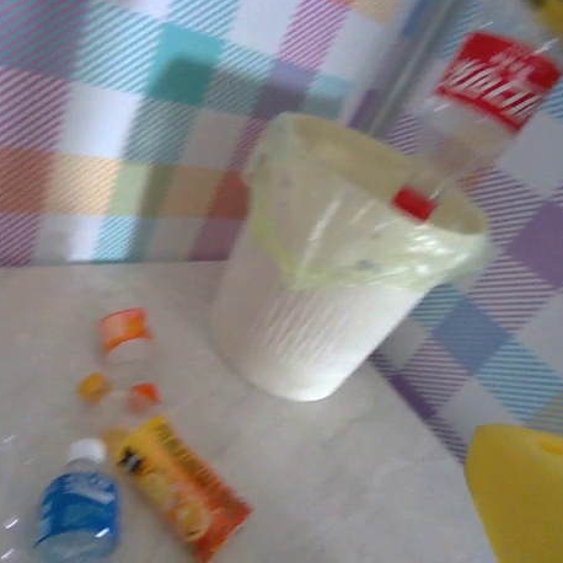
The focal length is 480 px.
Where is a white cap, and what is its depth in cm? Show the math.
Pixel: (89, 449)
Opposite edges: (68, 448), (106, 452)
Apparent span = sqrt((106 - 68)^2 + (452 - 448)^2) = 38 px
Actual span: about 3.3 cm
Depth = focal length * actual span / apparent span = 480 * 3.3 / 38 = 41.7 cm
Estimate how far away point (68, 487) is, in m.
0.371
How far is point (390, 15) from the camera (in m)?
0.701
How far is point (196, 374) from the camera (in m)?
0.606
